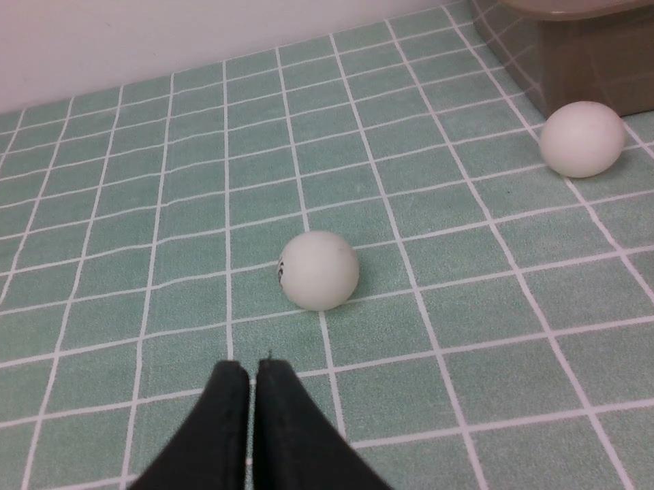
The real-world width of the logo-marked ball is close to 4.0 centimetres.
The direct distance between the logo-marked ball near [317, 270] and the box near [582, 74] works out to 18.2 centimetres.
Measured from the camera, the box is 32.9 centimetres away.
